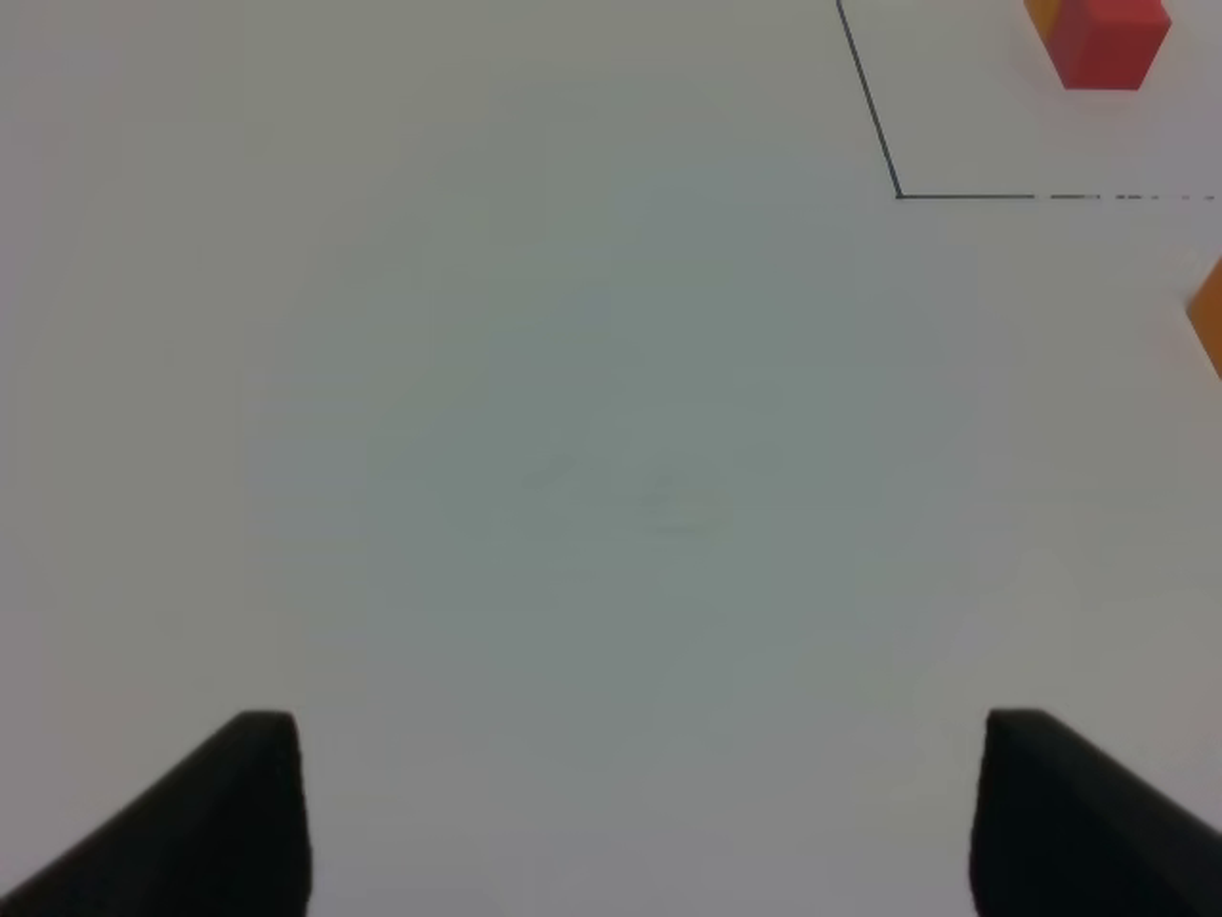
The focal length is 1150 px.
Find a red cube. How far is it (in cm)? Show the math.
Position in the image: (1104, 42)
Endpoints: (1049, 44), (1159, 44)
Span in the image = 1159 - 1049 = 110 px
True span ≈ 5.5 cm
Depth = focal length · true span / span in the image = 1150 · 5.5 / 110 = 57.5 cm
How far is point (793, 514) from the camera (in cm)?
42.2
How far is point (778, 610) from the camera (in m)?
0.396
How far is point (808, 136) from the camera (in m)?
0.568
